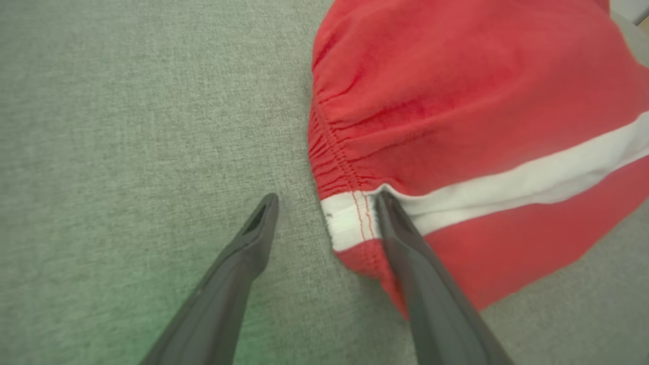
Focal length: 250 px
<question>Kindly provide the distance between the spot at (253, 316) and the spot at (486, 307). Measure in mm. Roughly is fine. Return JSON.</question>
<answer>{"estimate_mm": 100}</answer>
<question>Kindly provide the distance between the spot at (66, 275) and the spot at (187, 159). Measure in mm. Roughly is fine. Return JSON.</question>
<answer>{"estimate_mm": 57}</answer>
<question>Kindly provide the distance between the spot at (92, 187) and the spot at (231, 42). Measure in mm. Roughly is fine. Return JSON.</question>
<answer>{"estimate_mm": 96}</answer>
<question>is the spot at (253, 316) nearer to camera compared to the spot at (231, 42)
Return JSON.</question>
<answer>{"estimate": true}</answer>
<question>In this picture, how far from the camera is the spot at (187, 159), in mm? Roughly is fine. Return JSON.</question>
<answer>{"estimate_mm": 102}</answer>
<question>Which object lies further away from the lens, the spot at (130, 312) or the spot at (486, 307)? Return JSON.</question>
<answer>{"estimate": "spot at (486, 307)"}</answer>
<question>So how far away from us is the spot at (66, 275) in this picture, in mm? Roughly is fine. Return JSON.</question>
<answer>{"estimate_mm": 79}</answer>
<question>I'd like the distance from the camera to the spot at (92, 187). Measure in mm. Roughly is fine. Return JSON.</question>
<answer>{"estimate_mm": 91}</answer>
